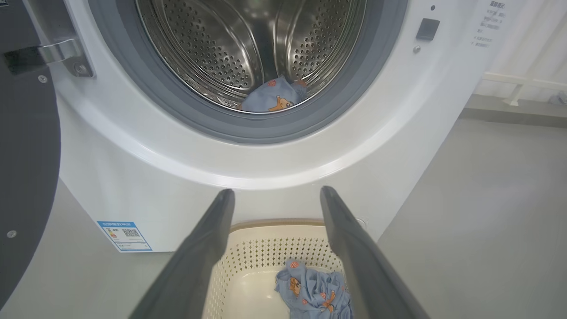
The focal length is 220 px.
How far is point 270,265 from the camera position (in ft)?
1.558

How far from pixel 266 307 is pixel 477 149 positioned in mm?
1148

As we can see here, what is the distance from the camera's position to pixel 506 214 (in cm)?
67.5

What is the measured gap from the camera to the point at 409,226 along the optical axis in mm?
612

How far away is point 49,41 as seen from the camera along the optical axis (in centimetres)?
19.5

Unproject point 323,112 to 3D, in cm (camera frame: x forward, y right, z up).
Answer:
(30.4, 5.7, 8.5)

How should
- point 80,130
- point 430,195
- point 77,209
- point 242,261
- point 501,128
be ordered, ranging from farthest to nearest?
point 501,128 → point 430,195 → point 77,209 → point 242,261 → point 80,130

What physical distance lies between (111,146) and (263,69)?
0.402m

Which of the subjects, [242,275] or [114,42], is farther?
[242,275]

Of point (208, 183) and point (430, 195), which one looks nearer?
point (208, 183)

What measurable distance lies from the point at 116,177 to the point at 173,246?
0.195 metres

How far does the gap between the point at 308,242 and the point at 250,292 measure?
0.522 ft

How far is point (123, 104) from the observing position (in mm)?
270

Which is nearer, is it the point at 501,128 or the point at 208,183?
the point at 208,183

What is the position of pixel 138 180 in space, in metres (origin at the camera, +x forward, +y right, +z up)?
(0.329, -0.223, -0.011)

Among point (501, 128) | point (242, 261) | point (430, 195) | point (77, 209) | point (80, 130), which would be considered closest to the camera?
point (80, 130)

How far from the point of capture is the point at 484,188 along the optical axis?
2.518 feet

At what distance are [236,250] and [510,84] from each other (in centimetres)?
181.6

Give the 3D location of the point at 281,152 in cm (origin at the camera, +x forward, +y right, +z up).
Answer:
(34.3, -0.3, 3.2)

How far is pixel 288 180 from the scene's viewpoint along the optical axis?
36.7 centimetres

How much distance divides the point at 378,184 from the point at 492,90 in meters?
1.621

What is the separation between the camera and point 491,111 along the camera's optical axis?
121.2 cm

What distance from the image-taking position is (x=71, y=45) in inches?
8.44
